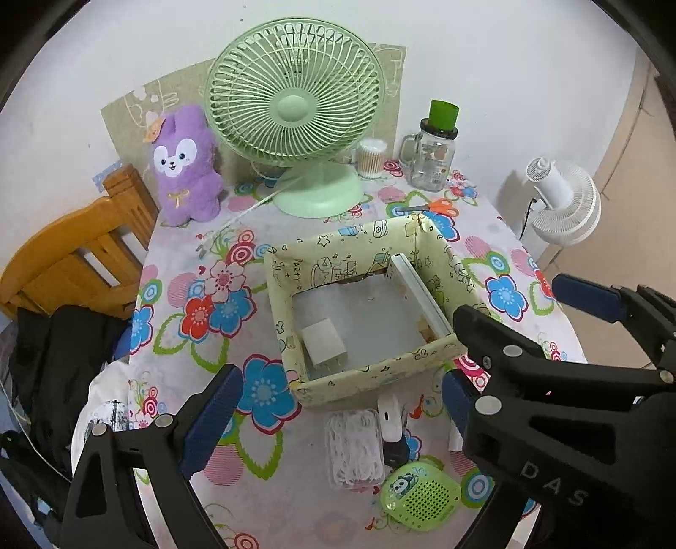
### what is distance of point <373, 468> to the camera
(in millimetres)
It's roughly 218 mm from the lens.

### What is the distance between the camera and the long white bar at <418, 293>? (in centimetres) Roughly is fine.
The depth is 29 cm.

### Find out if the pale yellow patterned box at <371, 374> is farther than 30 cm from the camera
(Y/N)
N

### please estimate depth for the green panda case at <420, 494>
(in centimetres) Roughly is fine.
Approximately 21 cm.

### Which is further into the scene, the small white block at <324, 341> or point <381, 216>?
point <381, 216>

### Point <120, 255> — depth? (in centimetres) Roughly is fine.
48 cm or so.

